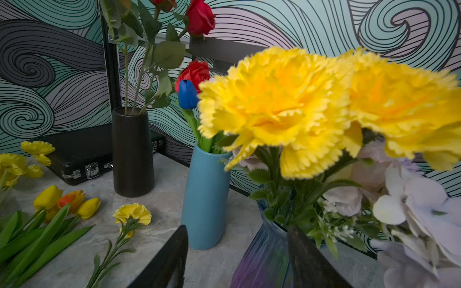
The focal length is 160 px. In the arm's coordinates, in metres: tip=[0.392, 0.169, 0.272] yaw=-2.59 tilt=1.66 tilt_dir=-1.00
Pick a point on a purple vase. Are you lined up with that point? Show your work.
Purple vase: at (263, 270)
Where the gripper would land if lowered straight down: (235, 234)
Gap right in the picture: about 0.068 m
Gap up in the picture: about 0.076 m, after correcting for the viewing angle (in raw pixels, the point is below the landing spot)
Picture right, in the arm's axes = (cos(yaw), sin(yaw)) = (cos(-2.59), sin(-2.59)) = (-0.852, -0.524)
Picture up, in the arm's axes = (-sin(yaw), cos(yaw)) = (0.524, -0.852)
Move = gap right * picture right + gap up * picture up = 0.068 * (-0.852, -0.524) + 0.076 * (0.524, -0.852) = (-0.018, -0.100) m
New position = tip + move = (0.392, 0.169) + (-0.018, -0.100) = (0.374, 0.069) m
Distance to move = sqrt((-0.018)^2 + (-0.100)^2) = 0.102 m
Lined up (within 0.02 m)? 0.102 >= 0.02, so no
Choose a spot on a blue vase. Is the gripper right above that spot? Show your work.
Blue vase: at (207, 185)
Where the gripper would land if lowered straight down: (235, 234)
Gap right in the picture: about -0.032 m
Gap up in the picture: about 0.181 m
Picture right, in the arm's axes = (cos(yaw), sin(yaw)) = (cos(-2.59), sin(-2.59)) = (-0.852, -0.524)
Picture up, in the arm's axes = (-sin(yaw), cos(yaw)) = (0.524, -0.852)
Move = gap right * picture right + gap up * picture up = -0.032 * (-0.852, -0.524) + 0.181 * (0.524, -0.852) = (0.122, -0.137) m
New position = tip + move = (0.392, 0.169) + (0.122, -0.137) = (0.514, 0.032) m
Distance to move = sqrt(0.122^2 + (-0.137)^2) = 0.183 m
Lined up (within 0.02 m)? 0.183 >= 0.02, so no
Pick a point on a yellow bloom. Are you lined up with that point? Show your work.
Yellow bloom: at (135, 210)
Where the gripper would land if lowered straight down: (235, 234)
Gap right in the picture: about -0.176 m
Gap up in the picture: about 0.203 m
Picture right, in the arm's axes = (cos(yaw), sin(yaw)) = (cos(-2.59), sin(-2.59)) = (-0.852, -0.524)
Picture up, in the arm's axes = (-sin(yaw), cos(yaw)) = (0.524, -0.852)
Move = gap right * picture right + gap up * picture up = -0.176 * (-0.852, -0.524) + 0.203 * (0.524, -0.852) = (0.256, -0.081) m
New position = tip + move = (0.392, 0.169) + (0.256, -0.081) = (0.648, 0.088) m
Distance to move = sqrt(0.256^2 + (-0.081)^2) = 0.269 m
Lined up (within 0.02 m)? 0.269 >= 0.02, so no
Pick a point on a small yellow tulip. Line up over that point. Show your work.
Small yellow tulip: at (87, 209)
Where the gripper would land if lowered straight down: (235, 234)
Gap right in the picture: about -0.281 m
Gap up in the picture: about 0.207 m
Picture right, in the arm's axes = (cos(yaw), sin(yaw)) = (cos(-2.59), sin(-2.59)) = (-0.852, -0.524)
Picture up, in the arm's axes = (-sin(yaw), cos(yaw)) = (0.524, -0.852)
Move = gap right * picture right + gap up * picture up = -0.281 * (-0.852, -0.524) + 0.207 * (0.524, -0.852) = (0.348, -0.029) m
New position = tip + move = (0.392, 0.169) + (0.348, -0.029) = (0.740, 0.140) m
Distance to move = sqrt(0.348^2 + (-0.029)^2) = 0.349 m
Lined up already (within 0.02 m)? 0.349 >= 0.02, so no
